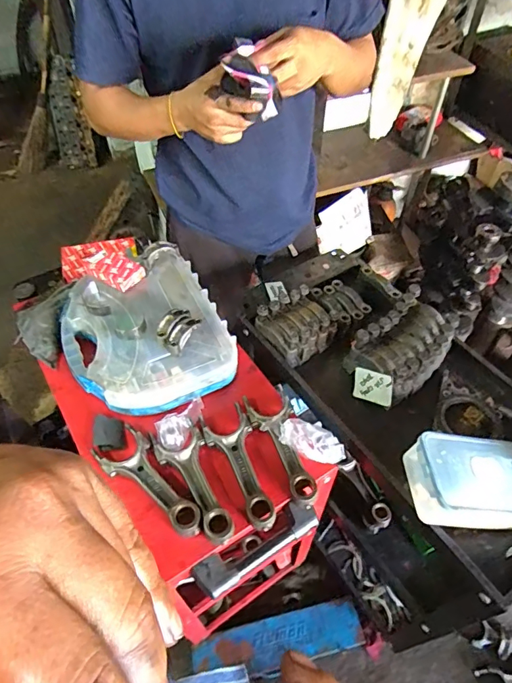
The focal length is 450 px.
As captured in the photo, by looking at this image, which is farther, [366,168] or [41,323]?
[366,168]

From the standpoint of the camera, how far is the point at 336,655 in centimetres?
113.6

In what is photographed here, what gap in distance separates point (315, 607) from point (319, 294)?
817mm

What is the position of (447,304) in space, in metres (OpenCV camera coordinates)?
(0.646, -0.126, 1.507)

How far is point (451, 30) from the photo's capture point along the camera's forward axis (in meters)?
1.285

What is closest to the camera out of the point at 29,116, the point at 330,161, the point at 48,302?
the point at 48,302

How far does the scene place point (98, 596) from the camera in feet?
0.419

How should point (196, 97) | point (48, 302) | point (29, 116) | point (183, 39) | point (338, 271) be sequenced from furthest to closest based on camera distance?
point (29, 116)
point (338, 271)
point (48, 302)
point (183, 39)
point (196, 97)

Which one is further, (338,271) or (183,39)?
(338,271)

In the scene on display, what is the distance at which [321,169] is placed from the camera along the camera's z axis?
4.925ft

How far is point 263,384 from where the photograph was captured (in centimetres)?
83.9

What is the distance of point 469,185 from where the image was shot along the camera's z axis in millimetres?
1999

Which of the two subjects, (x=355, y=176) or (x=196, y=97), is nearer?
(x=196, y=97)

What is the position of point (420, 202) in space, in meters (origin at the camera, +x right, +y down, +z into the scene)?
(0.746, -0.629, 2.033)

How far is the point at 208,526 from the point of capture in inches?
25.35

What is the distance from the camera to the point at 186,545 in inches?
25.44

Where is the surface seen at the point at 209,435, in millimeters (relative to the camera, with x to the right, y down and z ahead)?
(-74, 153, 732)

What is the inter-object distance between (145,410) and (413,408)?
494mm

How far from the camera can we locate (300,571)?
4.094ft

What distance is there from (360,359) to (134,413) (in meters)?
0.421

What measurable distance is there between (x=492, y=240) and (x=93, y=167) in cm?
213.0

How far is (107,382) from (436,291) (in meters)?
1.185

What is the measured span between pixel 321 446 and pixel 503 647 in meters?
0.914
